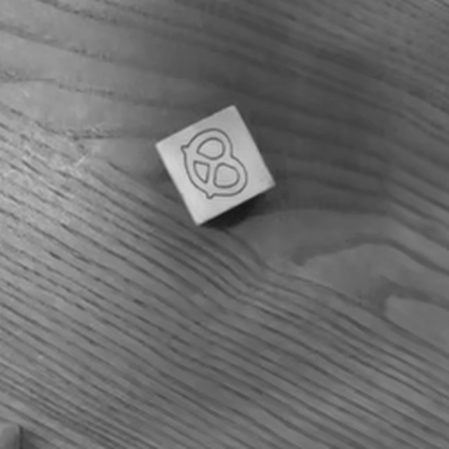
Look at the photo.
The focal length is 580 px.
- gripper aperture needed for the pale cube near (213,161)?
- 2.9 cm.
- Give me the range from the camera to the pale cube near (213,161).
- 18.9 cm.
